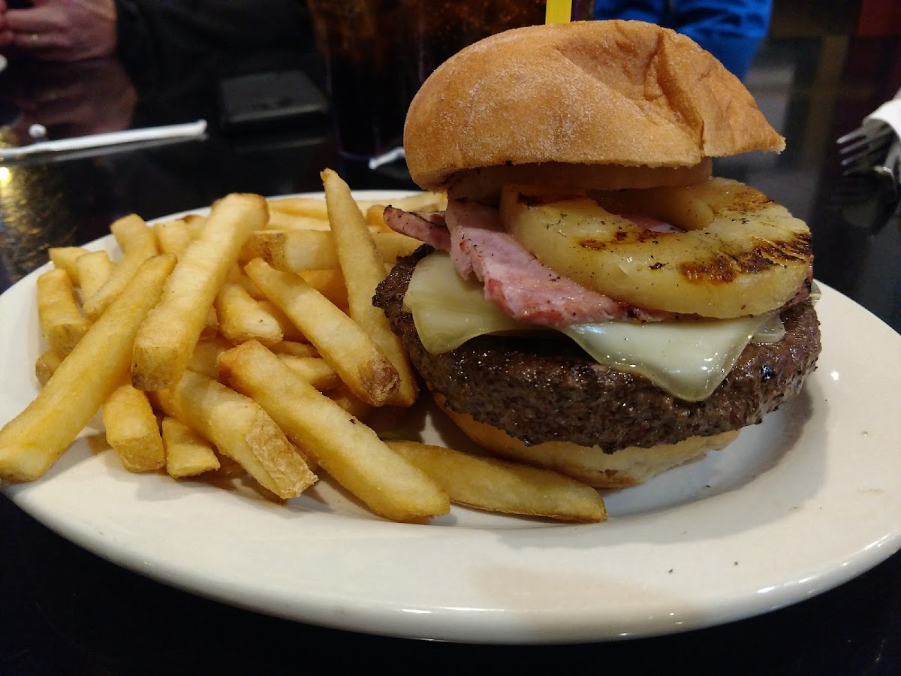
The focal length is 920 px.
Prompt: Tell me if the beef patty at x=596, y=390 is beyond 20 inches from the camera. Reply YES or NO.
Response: NO

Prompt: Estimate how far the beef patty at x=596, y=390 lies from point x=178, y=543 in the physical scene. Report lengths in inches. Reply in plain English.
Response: It's about 4.4 inches.

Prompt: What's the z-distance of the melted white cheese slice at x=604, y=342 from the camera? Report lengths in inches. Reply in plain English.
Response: The camera is 9.7 inches from the melted white cheese slice at x=604, y=342.

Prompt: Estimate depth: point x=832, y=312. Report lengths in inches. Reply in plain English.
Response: Approximately 13.1 inches.

